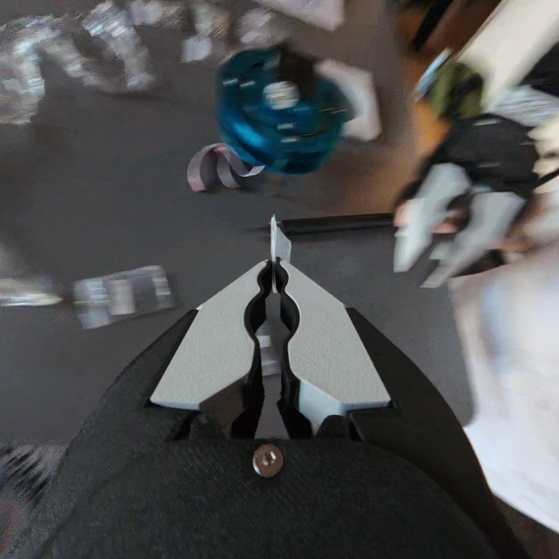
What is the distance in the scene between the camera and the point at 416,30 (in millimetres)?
2819

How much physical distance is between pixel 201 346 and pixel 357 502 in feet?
0.181

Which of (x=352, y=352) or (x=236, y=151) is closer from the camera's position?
(x=352, y=352)

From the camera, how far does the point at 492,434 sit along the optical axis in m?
0.303

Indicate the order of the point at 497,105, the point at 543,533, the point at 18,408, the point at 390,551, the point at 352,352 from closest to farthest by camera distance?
the point at 390,551 → the point at 352,352 → the point at 18,408 → the point at 497,105 → the point at 543,533

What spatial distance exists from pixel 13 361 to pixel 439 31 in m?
4.284

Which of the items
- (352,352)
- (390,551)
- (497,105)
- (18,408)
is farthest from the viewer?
(497,105)

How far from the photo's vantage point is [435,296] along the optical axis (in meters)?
0.308

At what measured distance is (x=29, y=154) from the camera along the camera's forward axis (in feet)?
0.737

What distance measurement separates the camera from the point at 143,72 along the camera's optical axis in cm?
28.4

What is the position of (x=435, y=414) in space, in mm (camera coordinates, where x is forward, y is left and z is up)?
(62, -38, -33)

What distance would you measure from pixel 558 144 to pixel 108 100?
2746 mm

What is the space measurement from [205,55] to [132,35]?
3.25 inches

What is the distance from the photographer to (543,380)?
0.273m

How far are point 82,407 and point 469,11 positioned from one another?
4414mm

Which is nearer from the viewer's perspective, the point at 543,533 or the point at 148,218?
the point at 148,218

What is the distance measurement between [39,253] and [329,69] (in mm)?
424

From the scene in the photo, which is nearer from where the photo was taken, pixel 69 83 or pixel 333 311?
pixel 333 311

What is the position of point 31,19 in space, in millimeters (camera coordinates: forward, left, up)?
(268, 262, 273)

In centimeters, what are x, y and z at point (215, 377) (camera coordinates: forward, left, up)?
(7.0, 1.8, -2.8)

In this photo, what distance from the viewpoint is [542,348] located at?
281mm

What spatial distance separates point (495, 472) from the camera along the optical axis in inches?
12.28

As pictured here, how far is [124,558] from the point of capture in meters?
0.038
